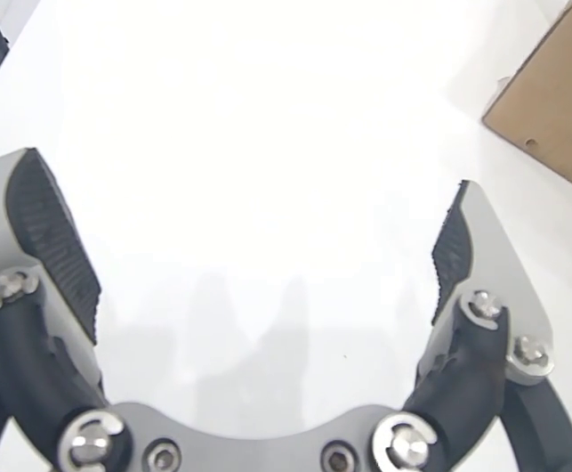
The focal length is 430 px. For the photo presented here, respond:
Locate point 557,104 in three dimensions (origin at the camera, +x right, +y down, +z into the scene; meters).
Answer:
(0.182, -0.087, 0.286)

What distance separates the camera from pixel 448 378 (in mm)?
77

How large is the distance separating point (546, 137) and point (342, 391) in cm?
22.5

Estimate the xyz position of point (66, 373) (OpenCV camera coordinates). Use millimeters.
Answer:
(-38, 24, 74)

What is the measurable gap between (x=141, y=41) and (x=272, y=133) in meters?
0.137

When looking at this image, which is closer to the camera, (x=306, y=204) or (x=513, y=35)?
(x=306, y=204)

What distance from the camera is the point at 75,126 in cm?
27.6

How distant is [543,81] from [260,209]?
20.7 cm

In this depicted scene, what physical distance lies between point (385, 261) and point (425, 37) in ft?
0.719

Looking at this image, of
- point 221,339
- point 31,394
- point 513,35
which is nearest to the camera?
point 31,394

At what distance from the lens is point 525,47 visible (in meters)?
0.377

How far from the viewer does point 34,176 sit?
0.098 metres

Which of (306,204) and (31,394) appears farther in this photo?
(306,204)

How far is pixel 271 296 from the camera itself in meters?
0.257

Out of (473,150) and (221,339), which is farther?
(473,150)

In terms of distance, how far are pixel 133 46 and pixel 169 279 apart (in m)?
0.194

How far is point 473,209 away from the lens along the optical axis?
0.115 metres

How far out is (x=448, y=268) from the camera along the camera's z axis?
0.378 ft

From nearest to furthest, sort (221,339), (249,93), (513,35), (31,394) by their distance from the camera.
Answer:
(31,394)
(221,339)
(249,93)
(513,35)

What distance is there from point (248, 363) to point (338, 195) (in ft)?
0.397

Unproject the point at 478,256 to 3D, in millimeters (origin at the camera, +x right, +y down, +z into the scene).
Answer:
(44, 4, 104)

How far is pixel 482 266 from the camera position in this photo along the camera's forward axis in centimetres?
10.2

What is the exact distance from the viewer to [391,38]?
360 mm
